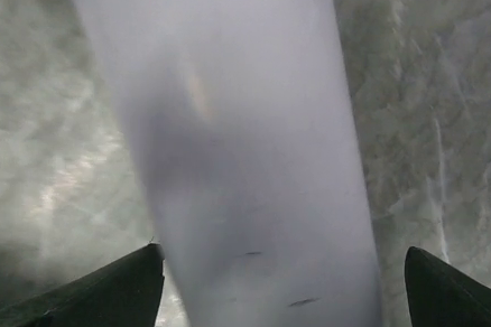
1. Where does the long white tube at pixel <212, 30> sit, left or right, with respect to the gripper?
left
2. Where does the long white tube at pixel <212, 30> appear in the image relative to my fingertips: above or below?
above
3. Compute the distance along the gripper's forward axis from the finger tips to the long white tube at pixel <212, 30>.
0.9 centimeters
